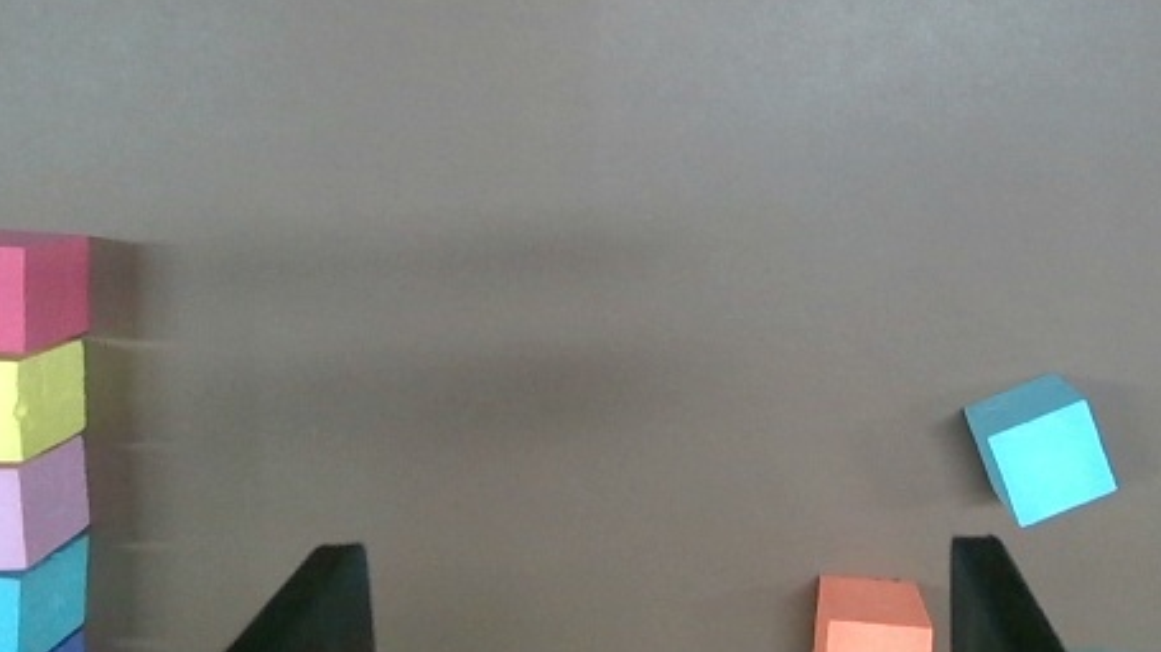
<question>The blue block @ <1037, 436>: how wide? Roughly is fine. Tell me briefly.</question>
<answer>In reality, the blue block @ <1037, 436> is 0.07 m wide.</answer>
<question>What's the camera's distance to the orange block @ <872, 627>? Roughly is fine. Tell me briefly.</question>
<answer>The estimated depth of the orange block @ <872, 627> from the camera is 0.58 m.</answer>
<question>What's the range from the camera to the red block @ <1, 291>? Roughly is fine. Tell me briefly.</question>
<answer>The red block @ <1, 291> is at a depth of 0.54 m.</answer>
